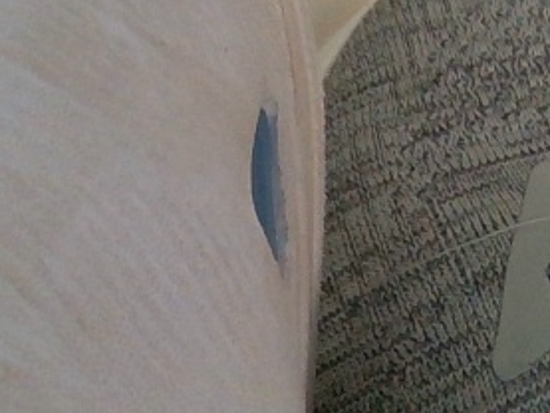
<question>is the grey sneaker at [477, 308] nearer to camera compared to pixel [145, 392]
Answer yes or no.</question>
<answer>no</answer>
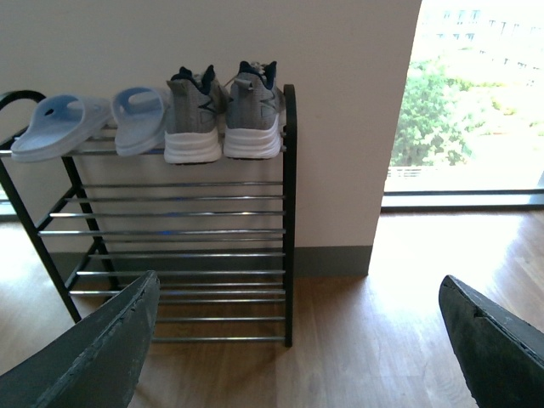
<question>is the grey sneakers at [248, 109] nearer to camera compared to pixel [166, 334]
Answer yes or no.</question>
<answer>yes</answer>
